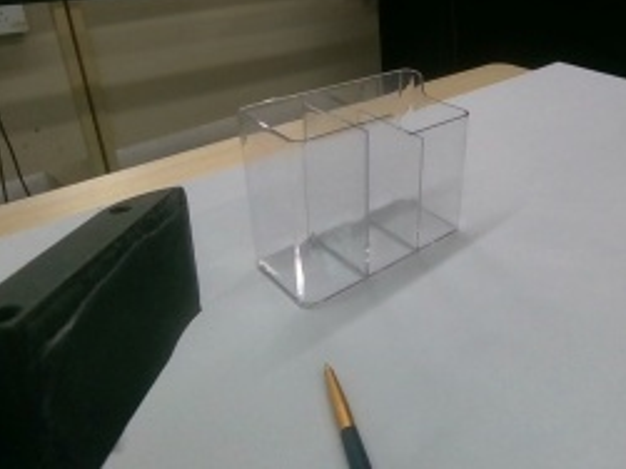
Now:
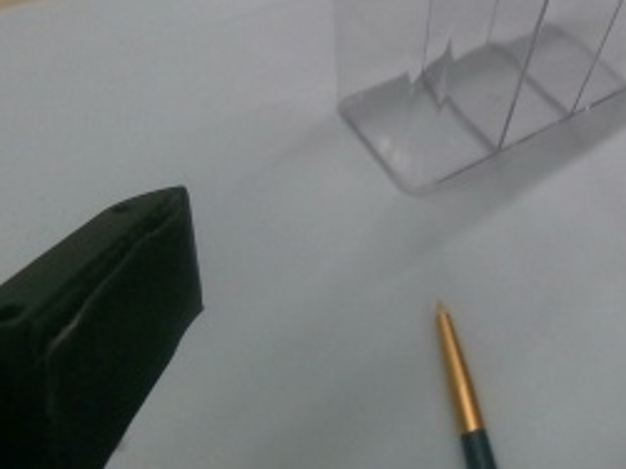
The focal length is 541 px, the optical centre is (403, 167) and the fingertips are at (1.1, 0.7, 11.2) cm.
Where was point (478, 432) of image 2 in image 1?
[351, 428]
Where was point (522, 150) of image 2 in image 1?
[385, 274]
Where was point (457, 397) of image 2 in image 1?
[336, 411]
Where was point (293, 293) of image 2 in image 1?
[226, 375]
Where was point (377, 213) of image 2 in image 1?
[285, 322]
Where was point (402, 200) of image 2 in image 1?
[302, 313]
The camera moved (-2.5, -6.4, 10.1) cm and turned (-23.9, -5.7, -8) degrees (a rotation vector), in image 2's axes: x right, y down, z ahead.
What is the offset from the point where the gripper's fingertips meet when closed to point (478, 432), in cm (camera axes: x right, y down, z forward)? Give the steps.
Same point in image 1: (351, 428)
Lens distortion: small
Without the rotation = (351, 428) rotated by (23.9, 5.7, 8) degrees = (391, 179)
Shift in y = 179 - 432 = -253 px
Pixels from centre = 179 - 167 = 12 px
Depth = (focal length * move down - pixels from centre * move ahead) / shift = (541 * (-6.4) - 12 * 10.1) / (-253) = (-3462.4 - 121.2) / (-253) = -3583.6 / (-253) = 14.2 cm
Right of the camera = (x - centre x) * depth / focal length = (478 - 403) * 14.2 / 541 = 2.0 cm
Down from the camera = (y - centre y) * depth / focal length = (432 - 167) * 14.2 / 541 = 7.0 cm
From the fingertips = (right, down, depth) - fingertips = (2.0, 7.0, 14.2) - (1.1, 0.7, 11.2) = (0.9, 6.3, 3.0) cm
Would closing now pinch that exact spot? no
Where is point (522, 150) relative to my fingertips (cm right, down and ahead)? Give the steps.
Same point in image 1: (385, 274)
Lens distortion: small
Without the rotation = (385, 274) rotated by (23.9, 5.7, 8) degrees = (441, 46)
Shift in y = 46 - 150 = -104 px
Pixels from centre = 46 - 167 = -121 px
Depth = (focal length * move down - pixels from centre * move ahead) / shift = (541 * (-6.4) - (-121) * 10.1) / (-104) = (-3462.4 - (-1222.1)) / (-104) = -2240.3 / (-104) = 21.5 cm
Right of the camera = (x - centre x) * depth / focal length = (522 - 403) * 21.5 / 541 = 4.7 cm
Down from the camera = (y - centre y) * depth / focal length = (150 - 167) * 21.5 / 541 = -0.7 cm
From the fingertips = (right, down, depth) - fingertips = (4.7, -0.7, 21.5) - (1.1, 0.7, 11.2) = (3.6, -1.4, 10.3) cm
Would closing now pinch that exact spot? no
